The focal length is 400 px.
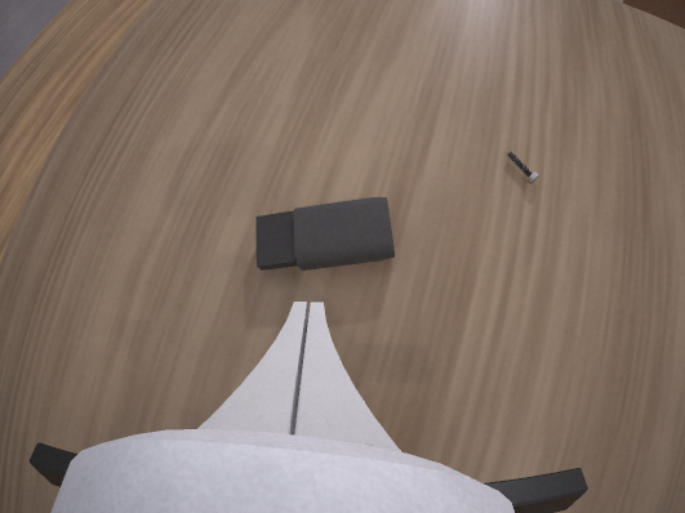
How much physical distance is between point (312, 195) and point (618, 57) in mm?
199

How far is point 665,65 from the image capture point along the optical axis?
172 millimetres

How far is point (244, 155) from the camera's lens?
18.7 cm

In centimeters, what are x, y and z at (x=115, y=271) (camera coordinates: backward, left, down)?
(-17.8, 11.4, 0.7)

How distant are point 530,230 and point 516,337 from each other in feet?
0.150

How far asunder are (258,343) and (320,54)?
15.5 cm

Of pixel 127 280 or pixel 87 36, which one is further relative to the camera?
pixel 87 36

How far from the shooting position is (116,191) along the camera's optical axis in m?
0.194

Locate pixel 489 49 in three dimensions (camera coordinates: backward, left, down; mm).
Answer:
(-188, -79, -114)

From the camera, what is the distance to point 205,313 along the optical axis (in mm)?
164

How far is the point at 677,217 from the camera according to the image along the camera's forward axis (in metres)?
0.145

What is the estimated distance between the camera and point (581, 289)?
14.4cm

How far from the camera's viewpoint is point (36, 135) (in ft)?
0.752

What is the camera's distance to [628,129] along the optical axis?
162 mm

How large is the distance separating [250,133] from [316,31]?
0.079 m
